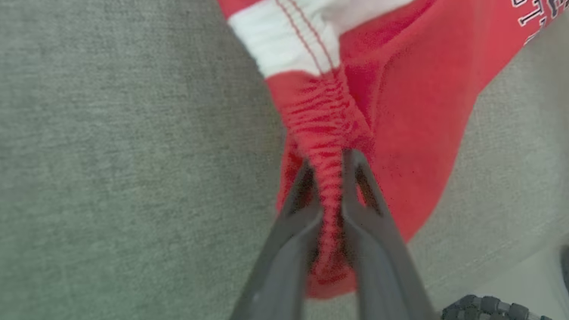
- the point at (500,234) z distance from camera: 0.193 metres
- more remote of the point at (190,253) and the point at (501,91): The point at (501,91)
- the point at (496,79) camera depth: 0.196 metres
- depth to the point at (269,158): 0.136 metres
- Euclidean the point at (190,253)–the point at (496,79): 0.186 metres
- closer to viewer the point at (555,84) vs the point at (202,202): The point at (202,202)
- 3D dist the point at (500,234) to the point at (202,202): 0.166 metres
